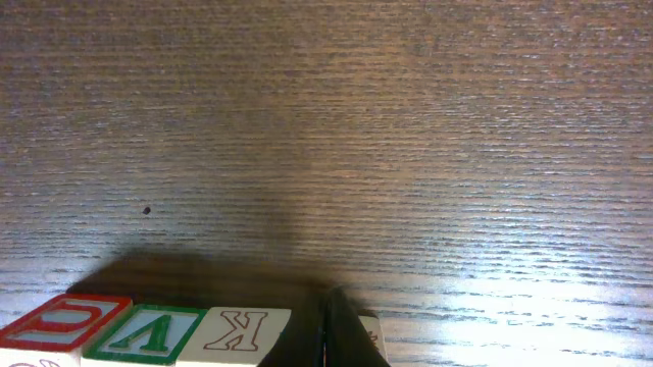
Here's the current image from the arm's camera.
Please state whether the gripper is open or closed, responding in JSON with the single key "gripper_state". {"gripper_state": "closed"}
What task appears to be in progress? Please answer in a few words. Arranging lettered blocks
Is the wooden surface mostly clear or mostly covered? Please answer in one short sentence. The wooden surface is mostly clear.
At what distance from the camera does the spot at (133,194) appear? about 11.9 cm
